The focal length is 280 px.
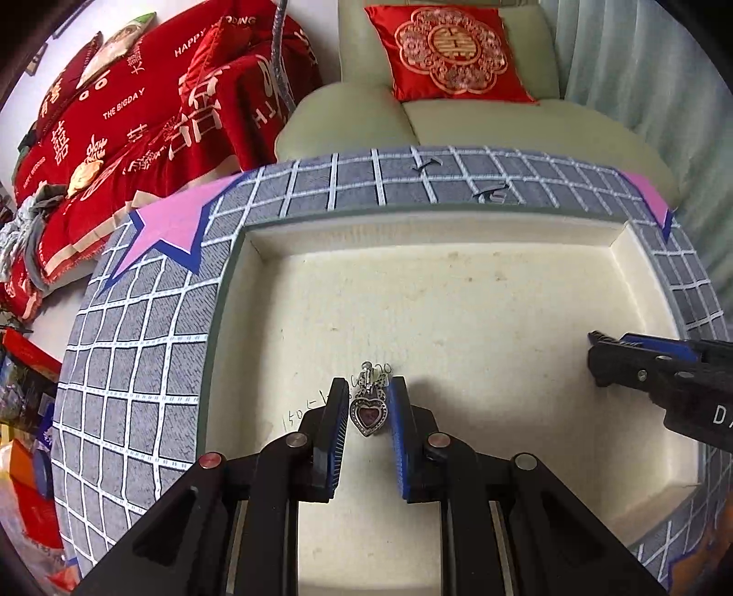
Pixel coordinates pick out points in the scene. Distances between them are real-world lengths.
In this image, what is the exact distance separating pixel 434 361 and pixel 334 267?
84 mm

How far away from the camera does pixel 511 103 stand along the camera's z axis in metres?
0.526

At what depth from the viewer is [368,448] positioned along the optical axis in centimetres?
12.4

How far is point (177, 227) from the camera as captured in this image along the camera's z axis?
22.5 cm

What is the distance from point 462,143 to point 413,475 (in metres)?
0.524

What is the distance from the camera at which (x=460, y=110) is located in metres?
0.507

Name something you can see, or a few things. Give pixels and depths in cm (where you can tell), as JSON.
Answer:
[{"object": "red cushion", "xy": [448, 51]}, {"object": "silver heart pendant", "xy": [367, 415], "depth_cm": 12.7}, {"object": "cream tray", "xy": [457, 239], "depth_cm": 17.4}]

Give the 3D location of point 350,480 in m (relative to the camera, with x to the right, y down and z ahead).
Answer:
(-0.009, 0.079, 0.118)

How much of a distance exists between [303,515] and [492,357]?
0.127 metres

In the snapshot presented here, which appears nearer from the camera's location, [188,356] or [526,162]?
[188,356]

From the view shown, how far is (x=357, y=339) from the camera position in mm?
152

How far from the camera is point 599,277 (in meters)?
0.159

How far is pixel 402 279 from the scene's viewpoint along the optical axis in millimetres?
167

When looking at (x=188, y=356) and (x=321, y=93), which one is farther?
(x=321, y=93)

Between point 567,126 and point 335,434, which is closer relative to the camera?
point 335,434

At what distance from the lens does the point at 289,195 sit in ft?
0.728

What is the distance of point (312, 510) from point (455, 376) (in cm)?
9.9

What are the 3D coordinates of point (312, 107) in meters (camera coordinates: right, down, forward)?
(-0.112, -0.403, 0.438)
